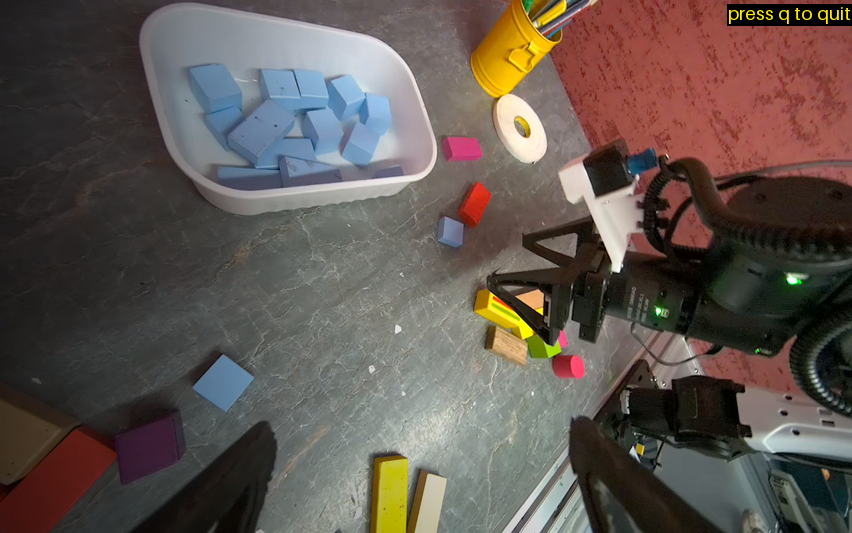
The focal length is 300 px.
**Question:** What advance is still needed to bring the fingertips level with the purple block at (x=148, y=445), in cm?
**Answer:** 6.1cm

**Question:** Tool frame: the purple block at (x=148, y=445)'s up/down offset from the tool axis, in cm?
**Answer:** 9.8cm down

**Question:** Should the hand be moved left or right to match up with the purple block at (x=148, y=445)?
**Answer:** left

